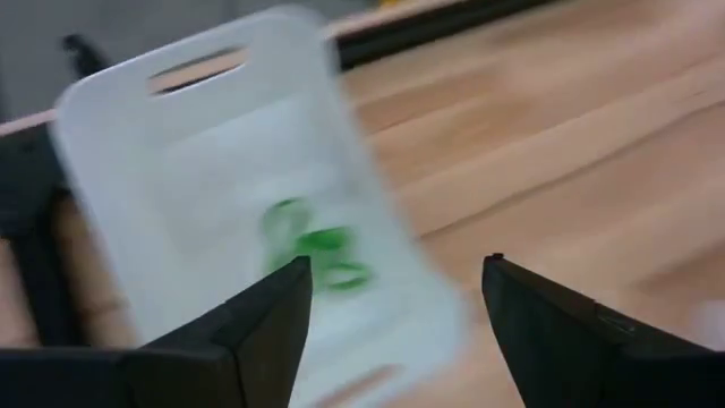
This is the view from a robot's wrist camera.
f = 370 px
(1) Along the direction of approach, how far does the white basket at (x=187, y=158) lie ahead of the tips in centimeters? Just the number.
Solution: 15.0
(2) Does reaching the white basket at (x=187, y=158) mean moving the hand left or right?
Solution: left
